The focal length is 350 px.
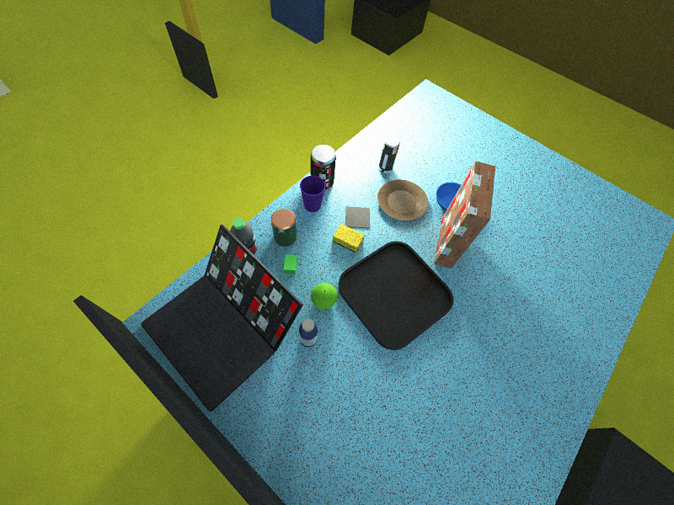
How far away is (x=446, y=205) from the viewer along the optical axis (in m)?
1.237

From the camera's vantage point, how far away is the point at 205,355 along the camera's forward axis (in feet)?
3.057

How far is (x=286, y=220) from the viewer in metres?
1.037

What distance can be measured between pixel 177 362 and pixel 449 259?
0.826m

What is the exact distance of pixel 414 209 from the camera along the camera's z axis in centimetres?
121.7

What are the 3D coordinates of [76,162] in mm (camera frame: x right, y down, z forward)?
(-1714, -595, 2300)

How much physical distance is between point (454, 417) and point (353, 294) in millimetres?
423

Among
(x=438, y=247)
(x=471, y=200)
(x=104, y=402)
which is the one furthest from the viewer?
(x=104, y=402)

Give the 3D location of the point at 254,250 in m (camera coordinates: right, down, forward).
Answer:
(-0.256, -0.007, 1.089)

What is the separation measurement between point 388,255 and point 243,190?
1.445 metres

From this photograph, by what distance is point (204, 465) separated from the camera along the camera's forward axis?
1.541m

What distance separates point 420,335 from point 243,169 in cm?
179.7

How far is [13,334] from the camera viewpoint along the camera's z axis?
1.754 metres

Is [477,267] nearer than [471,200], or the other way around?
[471,200]

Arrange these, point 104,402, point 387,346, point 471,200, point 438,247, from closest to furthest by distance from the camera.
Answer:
1. point 471,200
2. point 387,346
3. point 438,247
4. point 104,402

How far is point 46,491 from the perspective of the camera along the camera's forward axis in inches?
57.52

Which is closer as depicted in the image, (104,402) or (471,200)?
(471,200)

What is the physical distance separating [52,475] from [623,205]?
2538 millimetres

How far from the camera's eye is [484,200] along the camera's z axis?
90.2 cm

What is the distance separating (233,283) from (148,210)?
1511mm

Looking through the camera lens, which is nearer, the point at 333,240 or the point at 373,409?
the point at 373,409

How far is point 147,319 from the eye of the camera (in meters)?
0.968

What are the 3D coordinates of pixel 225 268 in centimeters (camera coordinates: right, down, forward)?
(-31.1, 4.6, 97.5)
